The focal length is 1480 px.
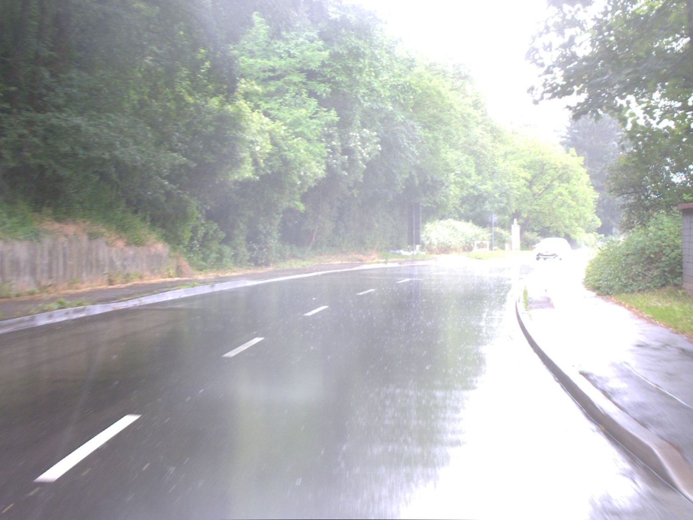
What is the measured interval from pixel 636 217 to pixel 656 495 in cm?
2770

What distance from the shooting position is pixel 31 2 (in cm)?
3358

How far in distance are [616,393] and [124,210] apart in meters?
25.7

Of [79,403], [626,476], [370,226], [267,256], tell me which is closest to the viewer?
[626,476]

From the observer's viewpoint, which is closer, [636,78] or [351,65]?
[636,78]

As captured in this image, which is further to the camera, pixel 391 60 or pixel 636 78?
pixel 391 60

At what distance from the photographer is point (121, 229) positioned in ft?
116

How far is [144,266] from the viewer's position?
36904 mm

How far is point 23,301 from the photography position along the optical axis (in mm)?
26173

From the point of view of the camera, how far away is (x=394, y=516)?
8141 mm

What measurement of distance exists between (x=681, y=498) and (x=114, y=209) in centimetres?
2942

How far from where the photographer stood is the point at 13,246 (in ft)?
90.8

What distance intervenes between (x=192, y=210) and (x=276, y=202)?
10.8 meters

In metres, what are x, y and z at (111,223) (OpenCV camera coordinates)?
(-5.49, -0.84, 34.57)

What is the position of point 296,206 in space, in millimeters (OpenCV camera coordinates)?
(-1934, -2022, 56914)

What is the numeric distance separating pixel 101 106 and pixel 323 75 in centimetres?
2976

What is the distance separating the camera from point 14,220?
28544mm

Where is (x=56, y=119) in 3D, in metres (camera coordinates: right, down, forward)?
(-5.96, -2.87, 30.43)

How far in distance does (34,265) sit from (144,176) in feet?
31.9

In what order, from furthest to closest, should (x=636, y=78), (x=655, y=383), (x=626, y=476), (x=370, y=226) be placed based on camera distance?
(x=370, y=226) → (x=636, y=78) → (x=655, y=383) → (x=626, y=476)

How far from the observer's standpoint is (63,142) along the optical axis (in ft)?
99.7

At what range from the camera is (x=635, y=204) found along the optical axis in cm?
4025

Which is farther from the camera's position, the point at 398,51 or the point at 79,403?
the point at 398,51
